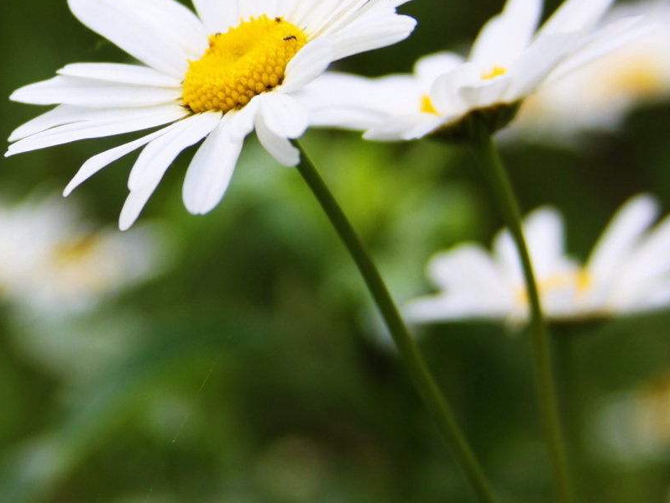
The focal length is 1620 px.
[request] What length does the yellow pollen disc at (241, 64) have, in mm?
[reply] Roughly 14 millimetres at its longest.
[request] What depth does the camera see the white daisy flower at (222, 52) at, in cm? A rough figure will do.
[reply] Approximately 17 centimetres.
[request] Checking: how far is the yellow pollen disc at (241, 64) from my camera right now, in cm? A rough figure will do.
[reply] Somewhere near 17 centimetres.
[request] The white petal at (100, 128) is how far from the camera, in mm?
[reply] Maybe 162 millimetres.
